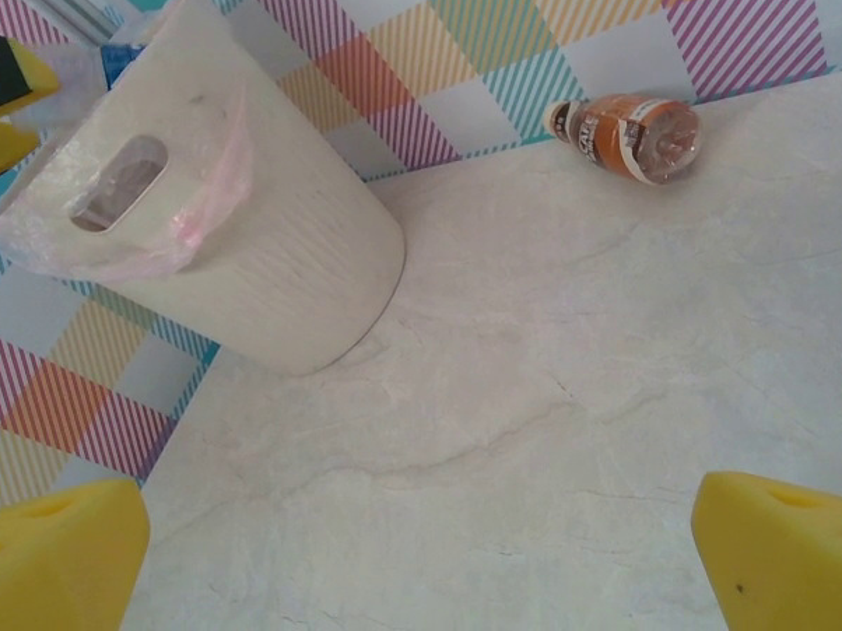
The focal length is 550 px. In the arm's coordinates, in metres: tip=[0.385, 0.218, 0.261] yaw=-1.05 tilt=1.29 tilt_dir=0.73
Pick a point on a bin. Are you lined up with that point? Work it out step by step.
Bin: at (235, 239)
Where the gripper would land if it went straight down: below the picture
Offset right in the picture ≈ -0.219 m
Offset up in the picture ≈ 0.287 m
Picture right, in the arm's axes = (cos(yaw), sin(yaw)) = (cos(-1.05), sin(-1.05)) = (0.498, -0.867)
Picture up, in the arm's axes = (-sin(yaw), cos(yaw)) = (0.867, 0.498)
Move = offset right × picture right + offset up × picture up = -0.219 × (0.498, -0.867) + 0.287 × (0.867, 0.498) = (0.140, 0.333) m
Goal = tip + move = (0.385, 0.218) + (0.140, 0.333) = (0.525, 0.551) m
Distance to move = √(0.140² + 0.333²) = 0.361 m
Lined up (within 0.02 m)? 0.361 ≥ 0.02, so no
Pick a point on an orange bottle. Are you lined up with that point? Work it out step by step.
Orange bottle: at (625, 133)
Where the gripper would land if it went straight down: below the picture
Offset right in the picture ≈ 0.058 m
Offset up in the picture ≈ 0.312 m
Picture right, in the arm's axes = (cos(yaw), sin(yaw)) = (cos(-1.05), sin(-1.05)) = (0.498, -0.867)
Picture up, in the arm's axes = (-sin(yaw), cos(yaw)) = (0.867, 0.498)
Move = offset right × picture right + offset up × picture up = 0.058 × (0.498, -0.867) + 0.312 × (0.867, 0.498) = (0.299, 0.105) m
Goal = tip + move = (0.385, 0.218) + (0.299, 0.105) = (0.684, 0.323) m
Distance to move = √(0.299² + 0.105²) = 0.317 m
Lined up (within 0.02 m)? 0.317 ≥ 0.02, so no
